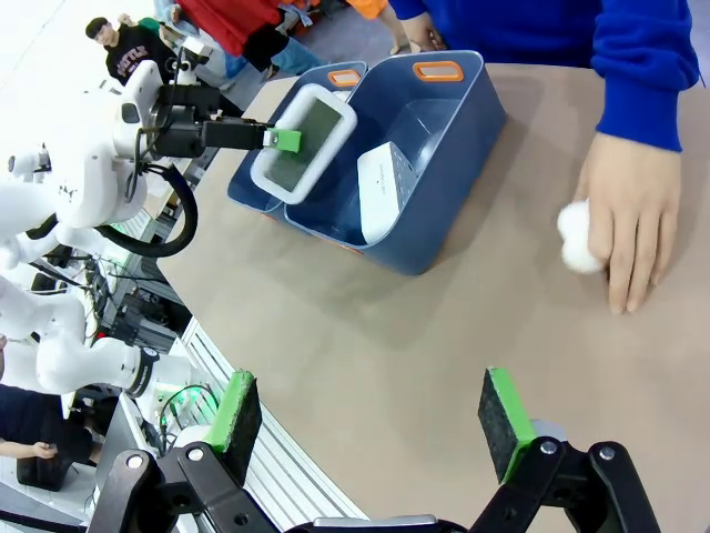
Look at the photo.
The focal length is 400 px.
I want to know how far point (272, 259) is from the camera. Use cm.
65.6 centimetres.
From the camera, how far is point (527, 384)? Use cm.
33.4 centimetres.
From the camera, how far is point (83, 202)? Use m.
0.390 metres.
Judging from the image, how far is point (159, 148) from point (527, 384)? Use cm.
46.1 centimetres.
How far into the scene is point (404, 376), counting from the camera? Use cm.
41.8 centimetres.
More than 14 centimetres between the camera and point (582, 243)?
Yes.
